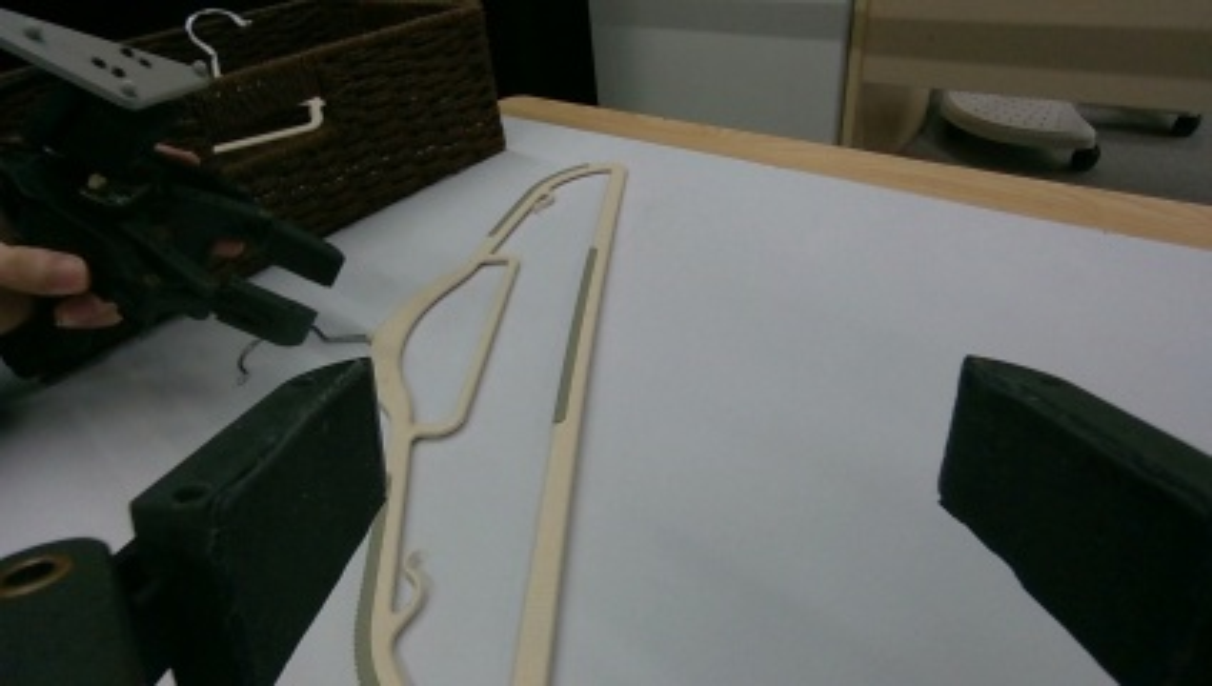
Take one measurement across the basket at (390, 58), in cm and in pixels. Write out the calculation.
True size ~ 24.0 cm
Edge pixels: (170, 141), (494, 86)
Size in the image = sqrt((494 - 170)**2 + (141 - 86)**2) = 329 px
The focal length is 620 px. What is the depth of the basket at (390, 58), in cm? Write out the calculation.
Distance = focal length * true size / size in the image = 620 * 24.0 / 329 = 45.2 cm
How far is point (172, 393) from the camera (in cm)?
33.9
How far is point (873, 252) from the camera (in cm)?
35.3
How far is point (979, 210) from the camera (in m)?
0.37
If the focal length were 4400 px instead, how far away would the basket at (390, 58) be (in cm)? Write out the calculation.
Distance = focal length * true size / size in the image = 4400 * 24.0 / 329 = 321.0 cm
